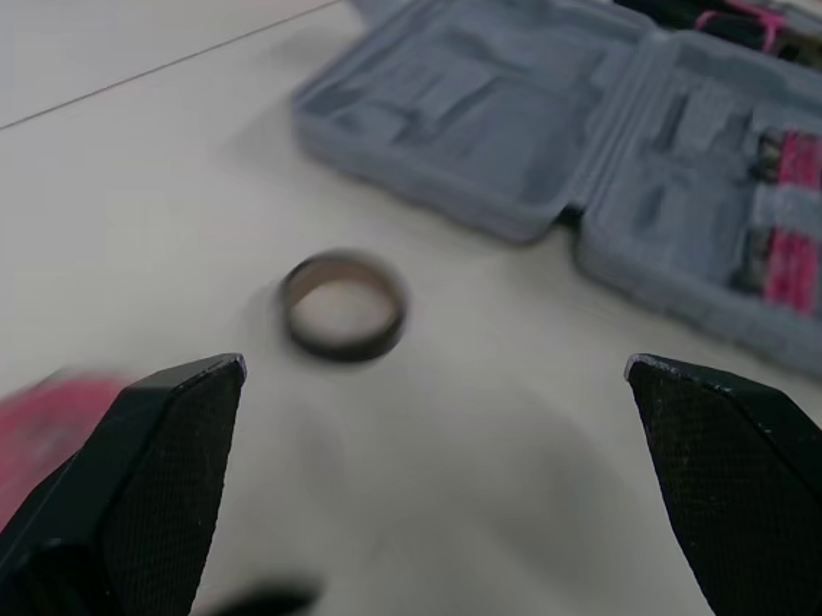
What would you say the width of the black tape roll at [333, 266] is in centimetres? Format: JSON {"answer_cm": 4.2}
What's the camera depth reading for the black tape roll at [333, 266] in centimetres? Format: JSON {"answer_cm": 20.4}
